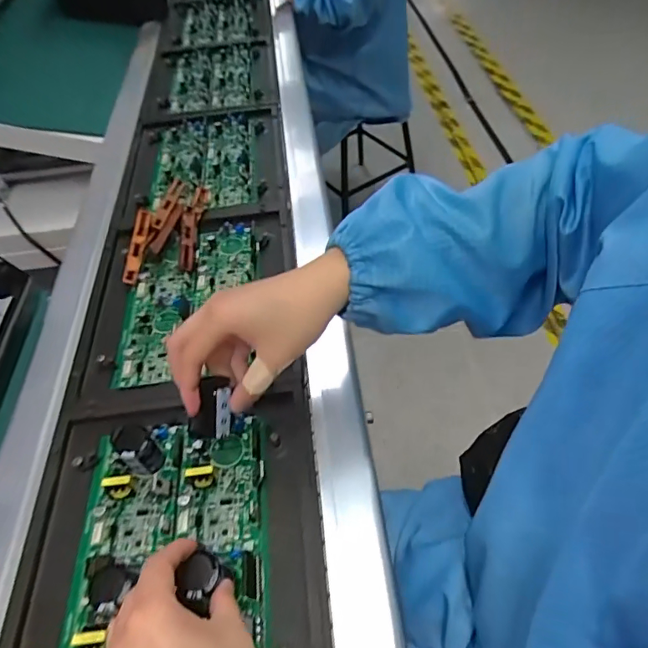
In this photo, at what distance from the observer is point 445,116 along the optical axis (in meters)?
2.188

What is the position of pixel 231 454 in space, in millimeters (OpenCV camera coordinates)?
(-82, 115, 432)

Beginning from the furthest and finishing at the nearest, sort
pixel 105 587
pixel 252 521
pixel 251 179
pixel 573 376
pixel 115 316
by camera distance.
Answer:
pixel 251 179 > pixel 115 316 > pixel 252 521 > pixel 105 587 > pixel 573 376

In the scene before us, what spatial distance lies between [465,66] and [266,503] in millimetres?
2662

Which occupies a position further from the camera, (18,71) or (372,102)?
(372,102)

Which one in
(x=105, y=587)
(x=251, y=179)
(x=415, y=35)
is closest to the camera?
(x=105, y=587)

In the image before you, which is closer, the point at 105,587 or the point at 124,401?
the point at 105,587

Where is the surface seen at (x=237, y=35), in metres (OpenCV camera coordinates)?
(-0.176, -0.586, 0.992)

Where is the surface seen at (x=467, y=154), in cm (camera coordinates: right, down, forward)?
(57.1, -67.5, 194.1)

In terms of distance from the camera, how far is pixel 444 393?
122.9cm

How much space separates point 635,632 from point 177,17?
1312 millimetres

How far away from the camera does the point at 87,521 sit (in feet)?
1.332

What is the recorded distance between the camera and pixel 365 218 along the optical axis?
371mm

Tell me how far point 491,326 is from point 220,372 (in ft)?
0.776

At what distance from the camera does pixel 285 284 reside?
367 millimetres

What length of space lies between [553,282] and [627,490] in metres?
0.210

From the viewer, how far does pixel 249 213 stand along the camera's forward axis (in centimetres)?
62.2

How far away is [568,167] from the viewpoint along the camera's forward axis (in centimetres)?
39.7

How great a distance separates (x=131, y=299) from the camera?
1.827 ft

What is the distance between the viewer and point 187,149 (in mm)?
736

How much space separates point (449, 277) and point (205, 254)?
13.04 inches

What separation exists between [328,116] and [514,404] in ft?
3.015

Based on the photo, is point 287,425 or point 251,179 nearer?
point 287,425
